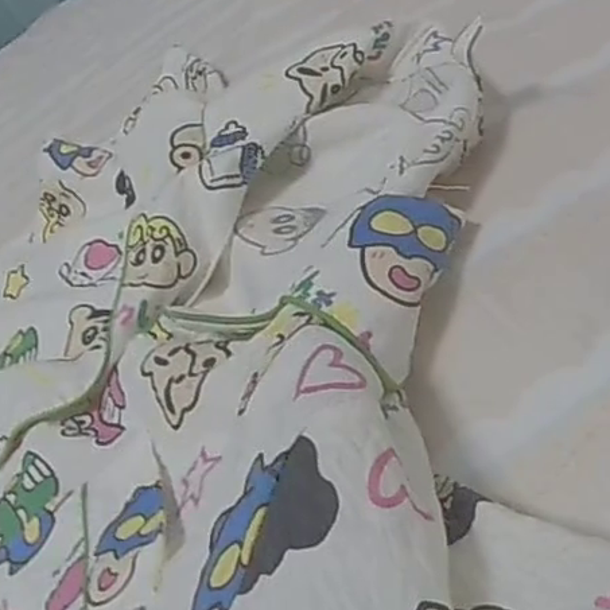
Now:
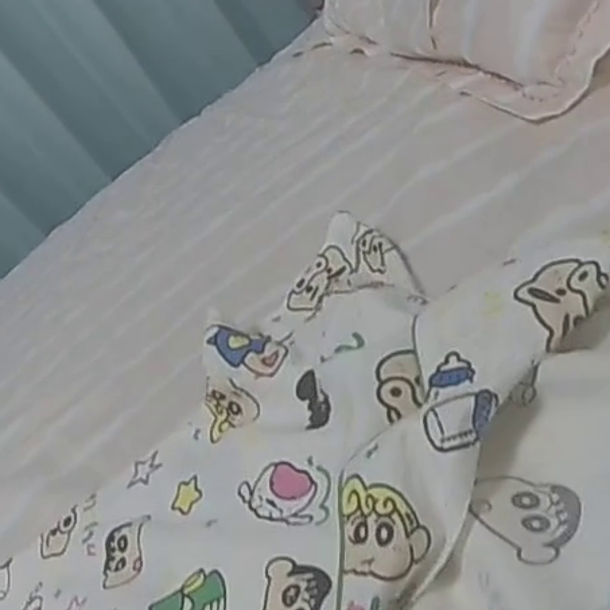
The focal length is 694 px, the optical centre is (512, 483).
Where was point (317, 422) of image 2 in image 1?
[128, 205]
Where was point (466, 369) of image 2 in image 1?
[241, 131]
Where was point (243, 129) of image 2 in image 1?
[114, 0]
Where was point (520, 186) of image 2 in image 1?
[336, 20]
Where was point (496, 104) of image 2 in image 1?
out of view
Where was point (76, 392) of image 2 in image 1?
out of view
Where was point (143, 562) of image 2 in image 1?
out of view
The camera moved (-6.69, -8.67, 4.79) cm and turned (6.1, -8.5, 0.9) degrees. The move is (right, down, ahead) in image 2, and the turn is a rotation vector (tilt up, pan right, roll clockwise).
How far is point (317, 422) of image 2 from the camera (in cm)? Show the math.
Match in image 1: (128, 205)
Lens distortion: too large to triangulate
Depth by eye ≈ 35.1 cm
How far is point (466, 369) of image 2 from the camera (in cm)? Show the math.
Match in image 1: (241, 131)
Lens distortion: too large to triangulate
Depth by eye ≈ 28.5 cm
